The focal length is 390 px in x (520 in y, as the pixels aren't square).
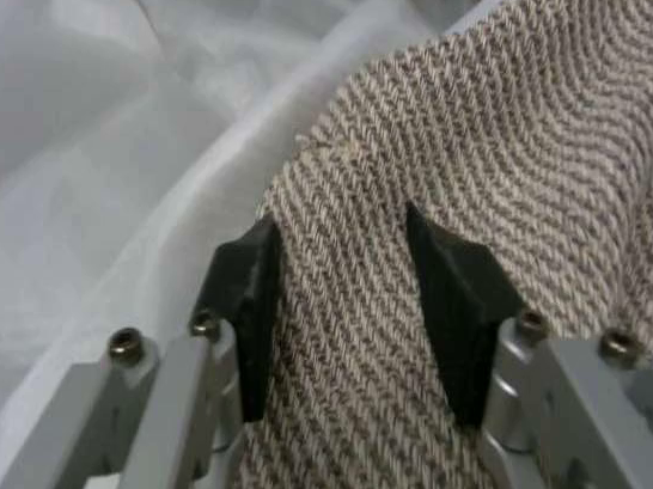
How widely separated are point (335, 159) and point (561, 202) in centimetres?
7.5

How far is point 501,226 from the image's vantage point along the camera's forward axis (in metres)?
0.13

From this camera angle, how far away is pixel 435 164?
136 millimetres

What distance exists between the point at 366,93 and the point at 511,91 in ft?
0.17

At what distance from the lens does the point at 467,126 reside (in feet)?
0.45

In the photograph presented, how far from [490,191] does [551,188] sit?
0.02 meters

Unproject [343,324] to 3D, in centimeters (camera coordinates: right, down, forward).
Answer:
(0.5, 1.9, 12.1)

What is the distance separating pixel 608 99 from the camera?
0.14 m

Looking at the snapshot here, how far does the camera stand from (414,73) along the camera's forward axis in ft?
0.44

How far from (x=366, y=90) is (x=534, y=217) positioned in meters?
0.06

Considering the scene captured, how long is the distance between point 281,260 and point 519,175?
0.280 feet

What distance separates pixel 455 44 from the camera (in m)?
0.14

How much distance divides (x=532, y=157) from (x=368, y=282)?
6.9 centimetres

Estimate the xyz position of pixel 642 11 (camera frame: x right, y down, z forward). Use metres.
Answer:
(0.119, -0.066, 0.152)

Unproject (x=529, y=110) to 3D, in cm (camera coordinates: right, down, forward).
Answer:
(7.2, -3.6, 14.2)

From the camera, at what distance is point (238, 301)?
0.309 ft

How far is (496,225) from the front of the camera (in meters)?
0.13

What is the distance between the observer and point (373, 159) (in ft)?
0.42
